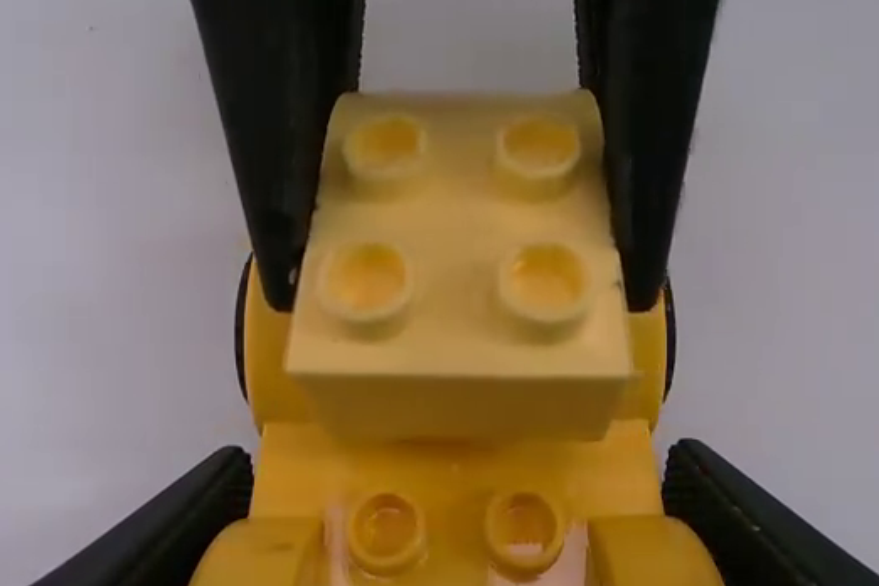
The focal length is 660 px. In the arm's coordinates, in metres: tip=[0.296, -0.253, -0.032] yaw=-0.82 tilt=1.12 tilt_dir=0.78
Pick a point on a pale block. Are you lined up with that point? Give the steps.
Pale block: pixel (452, 270)
Where the gripper would land if lowered vertically: (460, 480)
Error right in the image ≈ 0.002 m
Error up in the image ≈ 0.011 m
Image right, in the arm's axes = (cos(yaw), sin(yaw)) = (cos(-0.82), sin(-0.82)) = (0.682, -0.731)
Image up, in the arm's axes = (-sin(yaw), cos(yaw)) = (0.731, 0.682)
Move = error right × image right + error up × image up = 0.002 × (0.682, -0.731) + 0.011 × (0.731, 0.682) = (0.009, 0.006) m
Target = tip + move = (0.296, -0.253) + (0.009, 0.006) = (0.305, -0.247) m
Length of the move = √(0.009² + 0.006²) = 0.011 m
Lined up (within 0.02 m)? 0.011 < 0.02, so yes
